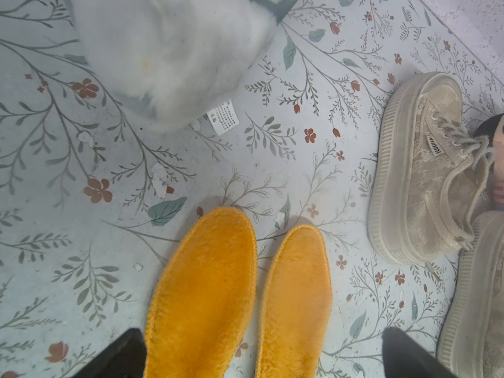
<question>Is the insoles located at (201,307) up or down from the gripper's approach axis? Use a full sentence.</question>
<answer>In the end effector's frame, the vertical direction toward the insoles located at (201,307) is down.</answer>
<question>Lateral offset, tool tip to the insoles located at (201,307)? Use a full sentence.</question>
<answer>With respect to the gripper tips, the lateral displacement of the insoles located at (201,307) is 5.1 centimeters to the left.</answer>
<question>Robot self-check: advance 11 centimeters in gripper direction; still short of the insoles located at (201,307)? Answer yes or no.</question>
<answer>No</answer>
